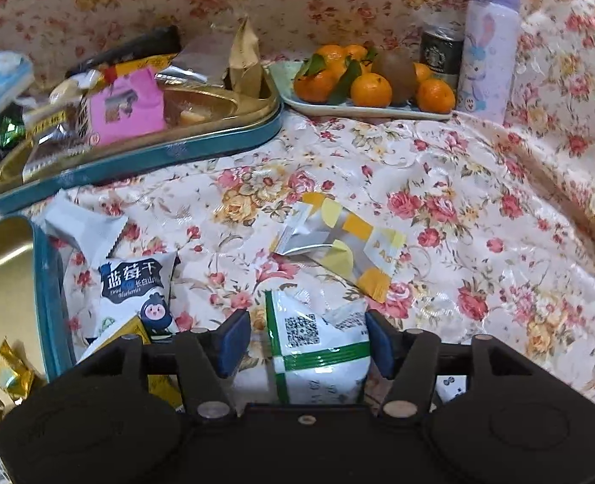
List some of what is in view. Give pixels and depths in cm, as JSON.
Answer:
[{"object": "white-and-green snack packet", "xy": [320, 348], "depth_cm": 12.8}, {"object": "blueberry packet", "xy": [135, 292], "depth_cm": 14.7}, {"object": "can", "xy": [441, 52], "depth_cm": 29.3}, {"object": "purple bottle", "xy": [490, 46], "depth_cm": 23.9}, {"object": "yellow-and-silver packet", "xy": [339, 246], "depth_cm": 17.8}, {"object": "white packet", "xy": [80, 225], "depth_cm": 17.4}]

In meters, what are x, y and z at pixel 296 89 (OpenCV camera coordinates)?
(-0.002, -0.144, 0.274)

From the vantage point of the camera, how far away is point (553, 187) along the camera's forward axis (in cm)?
22.9

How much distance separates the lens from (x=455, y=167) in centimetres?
23.8

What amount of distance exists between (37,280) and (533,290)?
0.32 meters

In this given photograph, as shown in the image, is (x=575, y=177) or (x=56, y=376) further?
(x=575, y=177)

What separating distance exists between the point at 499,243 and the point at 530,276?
35mm

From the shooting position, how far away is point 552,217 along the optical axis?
22.1cm

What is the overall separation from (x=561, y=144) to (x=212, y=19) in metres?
0.42

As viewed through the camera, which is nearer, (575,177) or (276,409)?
(276,409)

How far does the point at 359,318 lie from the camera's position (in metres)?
0.16

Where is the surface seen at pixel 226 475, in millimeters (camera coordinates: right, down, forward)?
(-13, 40, 43)

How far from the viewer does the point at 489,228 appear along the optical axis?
208mm

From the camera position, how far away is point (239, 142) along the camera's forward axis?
23.4cm

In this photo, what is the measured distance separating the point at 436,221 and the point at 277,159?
126 mm

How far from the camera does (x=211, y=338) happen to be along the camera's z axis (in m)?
0.10

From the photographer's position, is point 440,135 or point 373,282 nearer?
point 373,282
